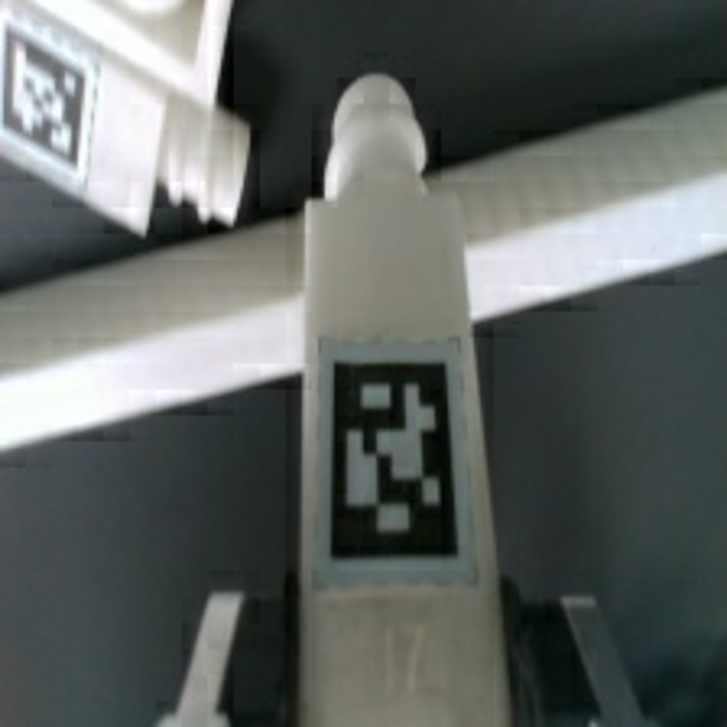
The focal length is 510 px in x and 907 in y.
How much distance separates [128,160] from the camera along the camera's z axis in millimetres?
155

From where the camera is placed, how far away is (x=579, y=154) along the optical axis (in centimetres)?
19.2

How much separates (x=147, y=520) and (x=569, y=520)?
0.239m

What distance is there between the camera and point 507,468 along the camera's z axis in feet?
0.922

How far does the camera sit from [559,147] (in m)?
0.196

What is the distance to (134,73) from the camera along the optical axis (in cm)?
14.6

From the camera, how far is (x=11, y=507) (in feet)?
0.847

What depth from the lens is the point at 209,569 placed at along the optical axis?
294 millimetres

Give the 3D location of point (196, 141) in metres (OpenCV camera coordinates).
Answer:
(-0.054, -0.038, 0.161)

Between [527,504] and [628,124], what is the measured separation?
14.0 cm

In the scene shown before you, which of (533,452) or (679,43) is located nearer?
(679,43)

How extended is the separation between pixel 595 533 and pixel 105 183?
0.284 m

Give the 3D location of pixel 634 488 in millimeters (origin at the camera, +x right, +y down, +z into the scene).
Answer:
(154, 43, 298)

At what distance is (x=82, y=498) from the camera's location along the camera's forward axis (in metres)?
0.260

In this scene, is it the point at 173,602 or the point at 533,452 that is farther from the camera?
the point at 173,602

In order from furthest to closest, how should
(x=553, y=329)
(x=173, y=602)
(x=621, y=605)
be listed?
1. (x=621, y=605)
2. (x=173, y=602)
3. (x=553, y=329)

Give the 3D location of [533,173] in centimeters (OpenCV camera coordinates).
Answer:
(6.2, -3.9, 19.2)

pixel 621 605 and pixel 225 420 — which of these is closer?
pixel 225 420

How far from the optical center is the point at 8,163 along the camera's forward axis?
0.602 ft

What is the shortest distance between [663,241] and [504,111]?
62 millimetres

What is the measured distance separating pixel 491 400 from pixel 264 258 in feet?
0.410

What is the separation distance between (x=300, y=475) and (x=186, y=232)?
0.318 feet

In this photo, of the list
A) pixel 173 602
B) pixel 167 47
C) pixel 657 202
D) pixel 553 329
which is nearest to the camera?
pixel 167 47
